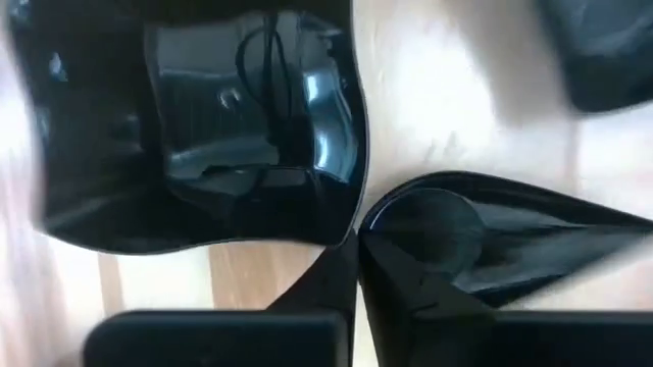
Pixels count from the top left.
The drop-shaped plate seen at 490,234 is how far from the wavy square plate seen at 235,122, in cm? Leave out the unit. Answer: 9.5
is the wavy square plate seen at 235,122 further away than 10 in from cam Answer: no
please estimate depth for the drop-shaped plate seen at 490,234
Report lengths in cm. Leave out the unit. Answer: 11.3
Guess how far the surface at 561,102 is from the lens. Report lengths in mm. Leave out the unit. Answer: 113
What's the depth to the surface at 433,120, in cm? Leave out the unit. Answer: 11.6
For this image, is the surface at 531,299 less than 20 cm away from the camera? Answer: yes
